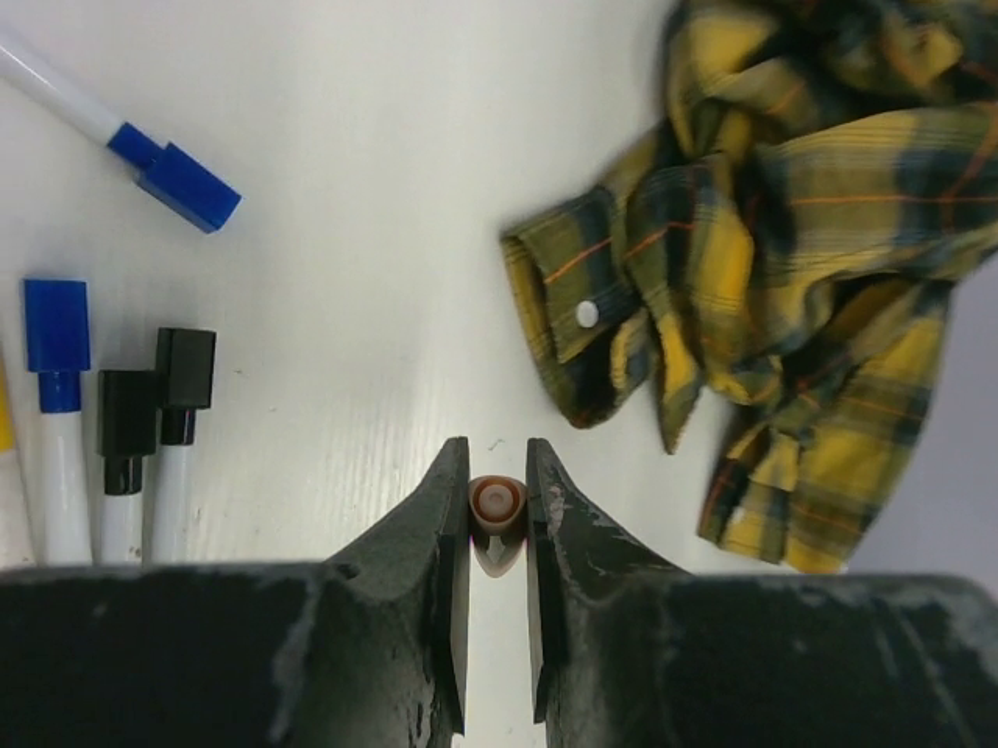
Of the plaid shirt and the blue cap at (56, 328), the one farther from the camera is the plaid shirt.
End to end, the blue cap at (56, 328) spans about 3.2 cm.
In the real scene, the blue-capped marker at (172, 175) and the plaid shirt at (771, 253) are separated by 25.0 cm, point to point.
